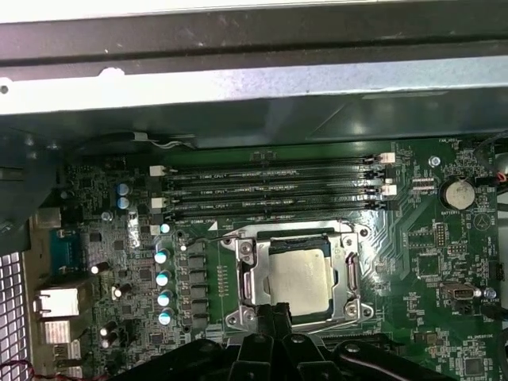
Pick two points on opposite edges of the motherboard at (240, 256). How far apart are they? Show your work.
Actual size ≈ 30.5 cm
Endpoints: (52, 254), (498, 259)
Size in pixels = sqrt((498 - 52)^2 + (259 - 254)^2) = 446 px
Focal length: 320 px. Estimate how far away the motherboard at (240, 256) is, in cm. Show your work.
Distance from the camera = focal length * actual size / size in pixels = 320 * 30.5 / 446 = 21.9 cm
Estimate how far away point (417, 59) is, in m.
0.07
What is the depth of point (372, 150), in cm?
21.6
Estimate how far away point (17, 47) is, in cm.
6.5
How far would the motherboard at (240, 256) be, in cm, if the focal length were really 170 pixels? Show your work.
Distance from the camera = focal length * actual size / size in pixels = 170 * 30.5 / 446 = 11.6 cm
